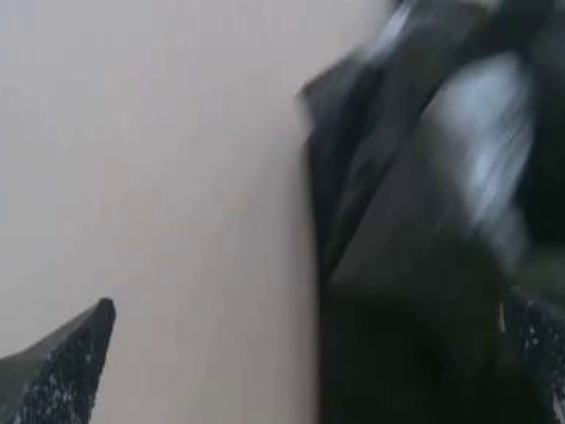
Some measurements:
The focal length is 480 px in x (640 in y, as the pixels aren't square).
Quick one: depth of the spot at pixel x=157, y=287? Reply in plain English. I'd estimate 16.5in.
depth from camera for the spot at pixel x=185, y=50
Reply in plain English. Close to 16.8in.
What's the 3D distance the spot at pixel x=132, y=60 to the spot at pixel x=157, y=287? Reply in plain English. Close to 5.8in.
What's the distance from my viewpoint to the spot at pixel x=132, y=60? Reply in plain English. Estimated at 16.6in.
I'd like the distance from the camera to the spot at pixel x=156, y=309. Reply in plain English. Maybe 16.4in.
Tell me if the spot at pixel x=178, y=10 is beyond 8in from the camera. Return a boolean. True
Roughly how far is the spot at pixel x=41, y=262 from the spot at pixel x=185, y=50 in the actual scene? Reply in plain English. Roughly 7.2in.
